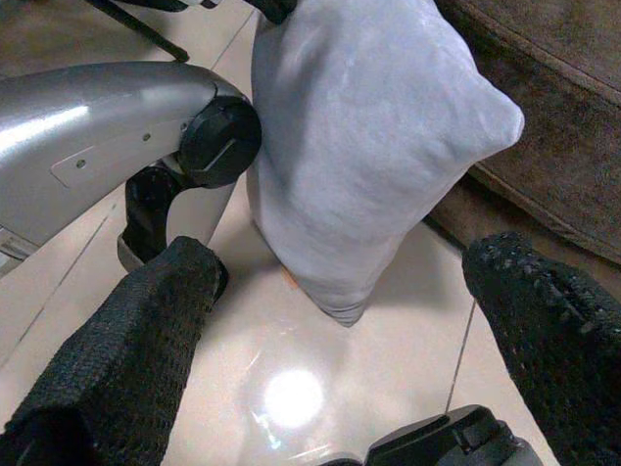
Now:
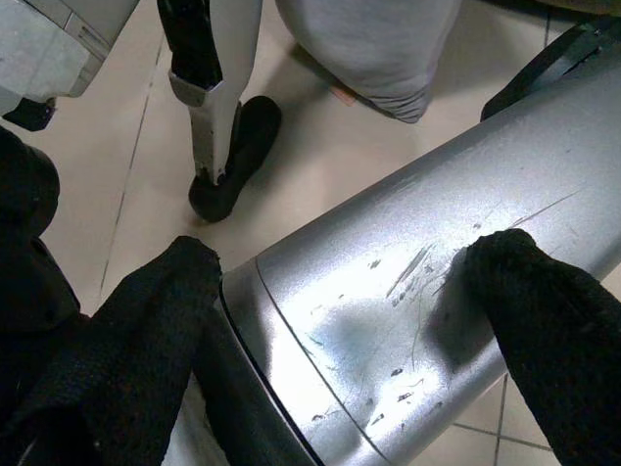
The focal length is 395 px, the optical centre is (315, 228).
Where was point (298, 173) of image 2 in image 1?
[225, 342]
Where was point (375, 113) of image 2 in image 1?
[313, 304]
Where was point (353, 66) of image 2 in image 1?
[297, 270]
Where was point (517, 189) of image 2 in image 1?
out of view
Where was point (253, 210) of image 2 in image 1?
hidden
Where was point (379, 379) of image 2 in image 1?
out of view
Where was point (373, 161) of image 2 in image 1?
[300, 351]
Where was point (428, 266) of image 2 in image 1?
out of view
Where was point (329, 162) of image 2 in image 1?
[259, 339]
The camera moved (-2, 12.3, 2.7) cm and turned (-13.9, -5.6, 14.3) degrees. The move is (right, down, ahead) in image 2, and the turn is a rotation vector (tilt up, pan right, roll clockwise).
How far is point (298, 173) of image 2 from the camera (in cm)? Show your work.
Same point in image 1: (225, 342)
Lens distortion: small
Corrected for the turn = (225, 342) rotated by (13.9, 5.6, -14.3) degrees = (285, 256)
Disparity in y = 256 - 173 = 83 px
Pixels from centre = 256 - 228 = 28 px
Depth = (focal length · move down - pixels from centre · move ahead) / disparity = (395 · 12.3 - 28 · 2.7) / 83 = (4858.5 - 75.6) / 83 = 4782.9 / 83 = 57.6 cm
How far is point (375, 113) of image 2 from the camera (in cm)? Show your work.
Same point in image 1: (313, 304)
Lens distortion: small
Corrected for the turn = (313, 304) rotated by (13.9, 5.6, -14.3) degrees = (358, 202)
Disparity in y = 202 - 113 = 89 px
Pixels from centre = 202 - 228 = -26 px
Depth = (focal length · move down - pixels from centre · move ahead) / disparity = (395 · 12.3 - (-26) · 2.7) / 89 = (4858.5 - (-70.2)) / 89 = 4928.7 / 89 = 55.4 cm
